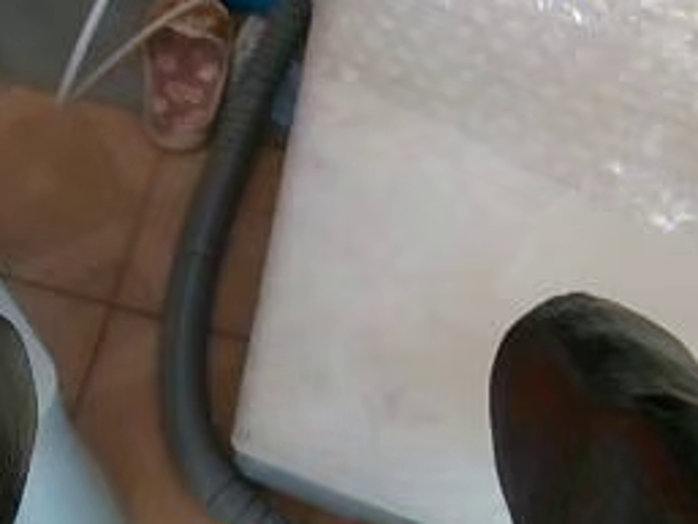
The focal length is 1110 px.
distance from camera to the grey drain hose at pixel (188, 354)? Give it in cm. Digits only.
85.7

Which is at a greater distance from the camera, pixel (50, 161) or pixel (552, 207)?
pixel (50, 161)

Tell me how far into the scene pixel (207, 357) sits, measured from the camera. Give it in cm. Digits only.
87.5

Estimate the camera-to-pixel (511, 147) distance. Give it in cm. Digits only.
35.6

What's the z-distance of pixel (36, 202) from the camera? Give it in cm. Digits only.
91.3

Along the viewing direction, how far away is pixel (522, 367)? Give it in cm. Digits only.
10.0

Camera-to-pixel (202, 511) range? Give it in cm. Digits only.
82.5

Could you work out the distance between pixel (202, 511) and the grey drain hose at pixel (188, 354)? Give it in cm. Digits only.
12.2

